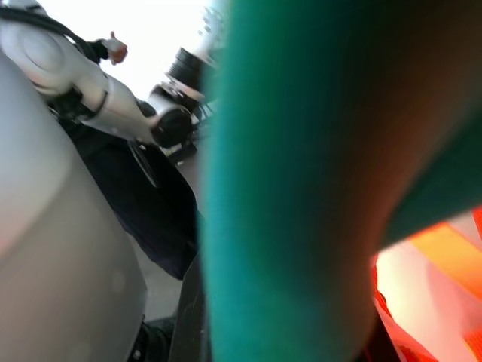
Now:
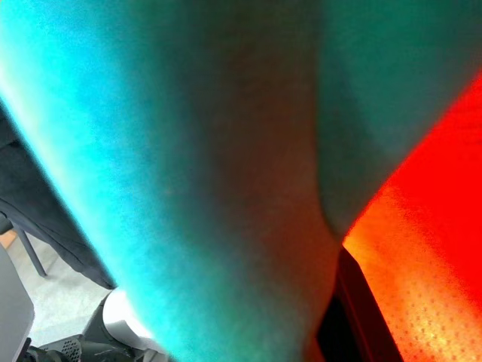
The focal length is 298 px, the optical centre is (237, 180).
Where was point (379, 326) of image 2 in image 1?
on the gripper
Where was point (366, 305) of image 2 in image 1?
on the gripper
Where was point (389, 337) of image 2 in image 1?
on the gripper
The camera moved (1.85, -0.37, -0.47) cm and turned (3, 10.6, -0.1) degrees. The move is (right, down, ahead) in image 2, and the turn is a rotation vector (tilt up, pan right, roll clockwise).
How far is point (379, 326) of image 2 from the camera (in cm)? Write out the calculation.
Match in image 1: it moves with the camera, so can't triangulate
Estimated depth ≈ 6.3 cm
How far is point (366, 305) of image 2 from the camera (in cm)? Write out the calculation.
Match in image 1: it moves with the camera, so can't triangulate
Estimated depth ≈ 6.5 cm
